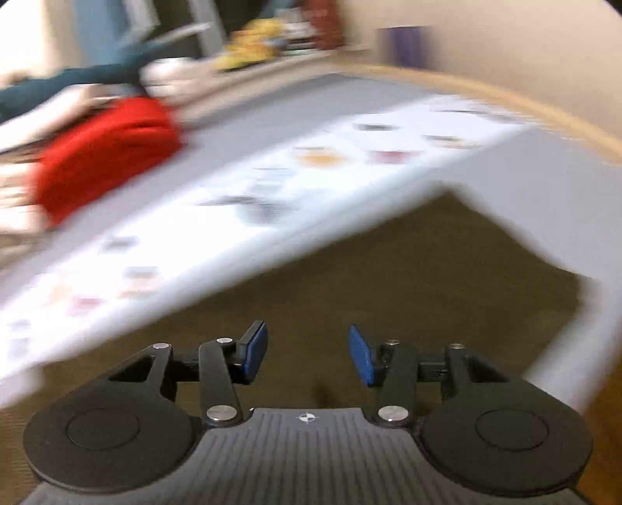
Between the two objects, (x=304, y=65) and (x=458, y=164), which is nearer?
(x=458, y=164)

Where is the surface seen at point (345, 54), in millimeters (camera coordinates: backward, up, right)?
(-1259, 1104, 206)

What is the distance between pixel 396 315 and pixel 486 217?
200 millimetres

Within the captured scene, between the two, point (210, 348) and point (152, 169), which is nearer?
point (210, 348)

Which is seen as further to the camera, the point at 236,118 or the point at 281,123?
the point at 236,118

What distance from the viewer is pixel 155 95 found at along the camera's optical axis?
0.842 metres

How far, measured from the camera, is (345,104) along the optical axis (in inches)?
32.73

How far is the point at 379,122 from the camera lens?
0.652m

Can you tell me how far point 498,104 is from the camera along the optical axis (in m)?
0.616

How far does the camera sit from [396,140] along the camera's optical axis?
0.559 m

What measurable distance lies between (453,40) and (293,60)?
0.812 metres

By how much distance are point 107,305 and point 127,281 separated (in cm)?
5.8

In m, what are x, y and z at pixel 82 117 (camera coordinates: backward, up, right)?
(-0.669, 0.485, -0.760)

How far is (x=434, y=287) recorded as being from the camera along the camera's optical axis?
11.21 inches

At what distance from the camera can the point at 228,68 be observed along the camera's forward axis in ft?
4.589

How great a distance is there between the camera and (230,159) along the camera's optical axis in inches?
27.83

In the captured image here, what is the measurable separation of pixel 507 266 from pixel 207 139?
981 millimetres

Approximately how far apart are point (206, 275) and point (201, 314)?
0.076 meters

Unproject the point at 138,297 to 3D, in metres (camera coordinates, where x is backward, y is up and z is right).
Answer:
(-0.404, -0.057, -0.268)

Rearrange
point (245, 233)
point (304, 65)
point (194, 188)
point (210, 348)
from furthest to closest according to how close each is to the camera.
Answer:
point (304, 65) > point (194, 188) > point (245, 233) > point (210, 348)

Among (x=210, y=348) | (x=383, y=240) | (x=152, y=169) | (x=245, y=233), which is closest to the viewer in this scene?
(x=210, y=348)

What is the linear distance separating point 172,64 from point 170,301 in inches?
51.38

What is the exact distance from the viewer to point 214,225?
48.8 centimetres
